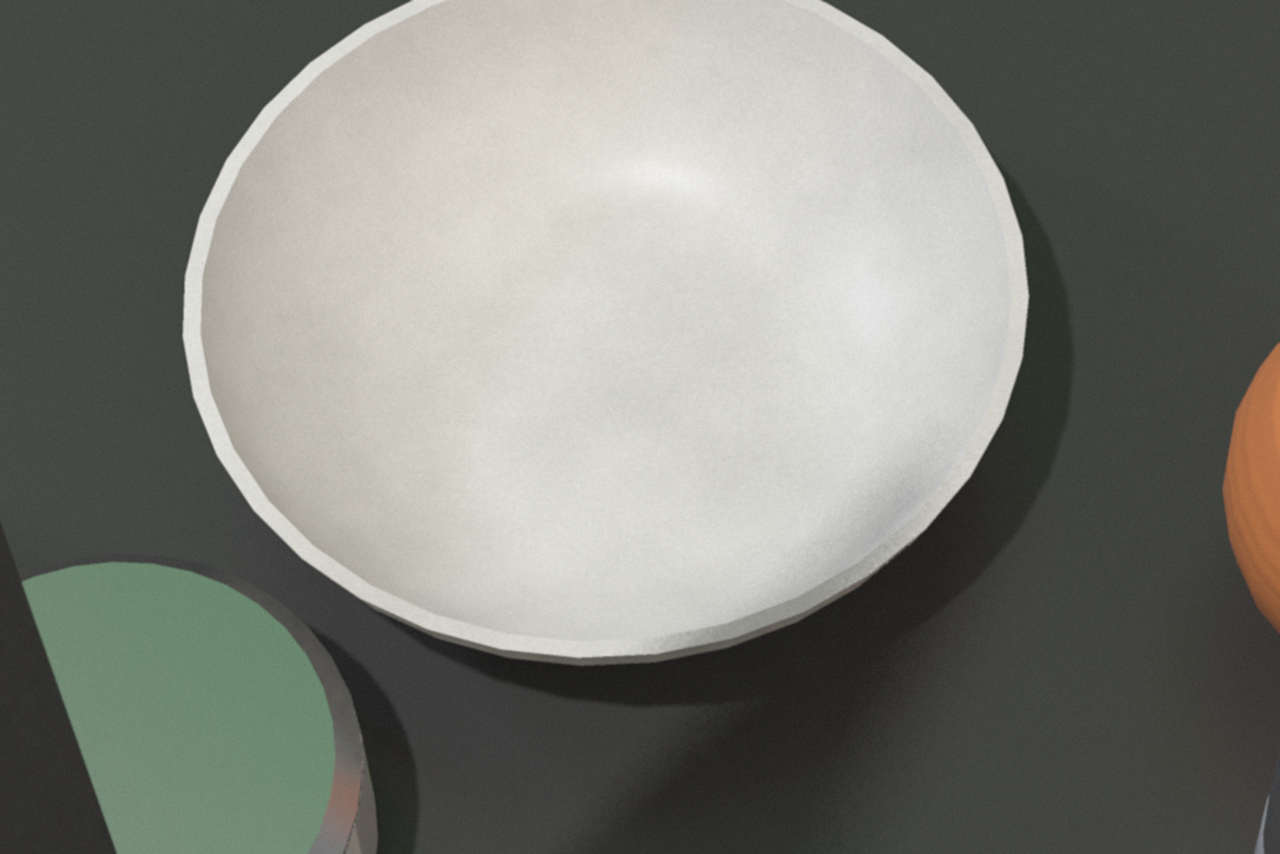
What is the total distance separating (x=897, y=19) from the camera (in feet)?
2.39

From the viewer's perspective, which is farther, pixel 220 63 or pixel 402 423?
pixel 220 63

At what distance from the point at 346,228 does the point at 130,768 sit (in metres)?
0.13

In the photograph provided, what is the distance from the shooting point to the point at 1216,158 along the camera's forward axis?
0.71 meters

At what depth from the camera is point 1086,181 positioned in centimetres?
70.6

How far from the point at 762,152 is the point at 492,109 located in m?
0.05

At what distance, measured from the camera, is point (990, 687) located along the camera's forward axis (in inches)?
25.54

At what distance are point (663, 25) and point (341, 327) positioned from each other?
8.3cm

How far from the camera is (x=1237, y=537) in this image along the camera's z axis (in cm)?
62.3

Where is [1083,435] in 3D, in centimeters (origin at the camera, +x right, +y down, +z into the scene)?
(8.1, 0.2, 67.6)

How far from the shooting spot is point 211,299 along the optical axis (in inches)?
25.84

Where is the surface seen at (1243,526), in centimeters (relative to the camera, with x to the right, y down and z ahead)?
(10.0, 1.7, 61.8)

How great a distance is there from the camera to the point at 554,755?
2.115ft

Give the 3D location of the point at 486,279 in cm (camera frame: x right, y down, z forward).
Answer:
(-2.9, -2.7, 69.3)

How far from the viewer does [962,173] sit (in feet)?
2.19

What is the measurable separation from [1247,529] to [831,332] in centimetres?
9.9

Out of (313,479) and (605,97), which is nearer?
(313,479)

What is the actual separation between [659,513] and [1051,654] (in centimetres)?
7.4

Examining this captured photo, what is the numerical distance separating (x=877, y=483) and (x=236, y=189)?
12.6cm

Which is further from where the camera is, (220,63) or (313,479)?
(220,63)

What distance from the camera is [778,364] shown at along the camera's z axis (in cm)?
68.1
